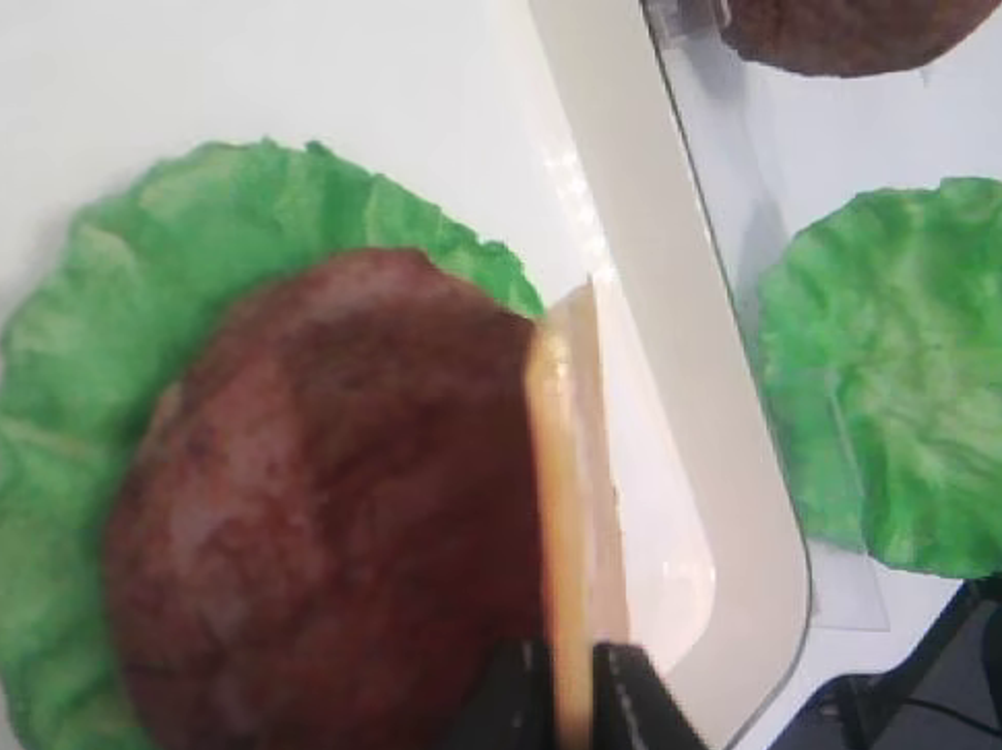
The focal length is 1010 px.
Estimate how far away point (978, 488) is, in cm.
28.7
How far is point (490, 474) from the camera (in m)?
0.17
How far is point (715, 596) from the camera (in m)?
0.28
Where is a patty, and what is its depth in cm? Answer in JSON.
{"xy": [312, 536], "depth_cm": 14.3}
